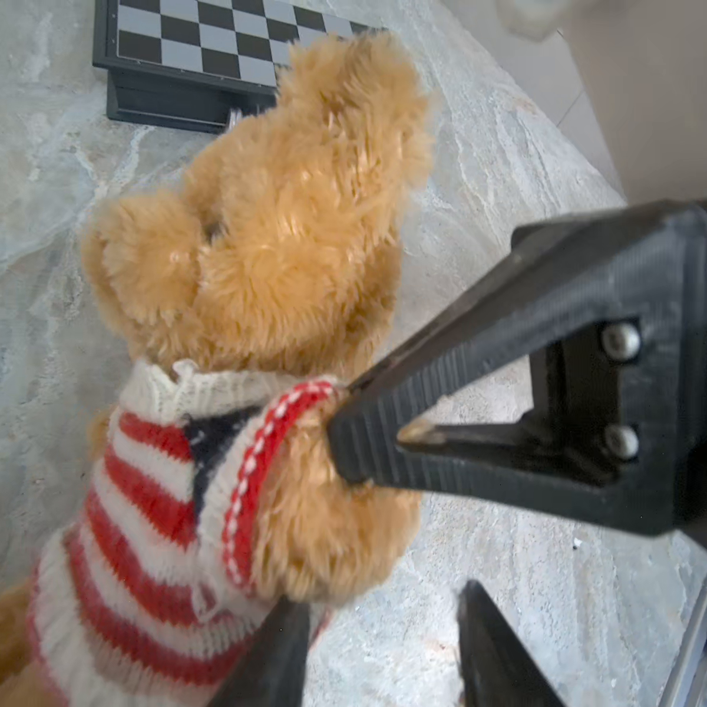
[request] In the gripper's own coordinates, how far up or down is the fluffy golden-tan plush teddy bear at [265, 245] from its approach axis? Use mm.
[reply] Go 67 millimetres up.
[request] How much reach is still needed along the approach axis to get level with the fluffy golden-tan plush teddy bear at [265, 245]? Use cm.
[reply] It's 6.2 centimetres.
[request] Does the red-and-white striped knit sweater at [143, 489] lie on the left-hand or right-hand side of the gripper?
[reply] My answer: left.
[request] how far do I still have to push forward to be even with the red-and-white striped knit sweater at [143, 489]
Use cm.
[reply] Close to 2.5 centimetres.
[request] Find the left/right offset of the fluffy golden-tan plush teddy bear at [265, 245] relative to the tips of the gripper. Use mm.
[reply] My estimate is 34 millimetres to the left.
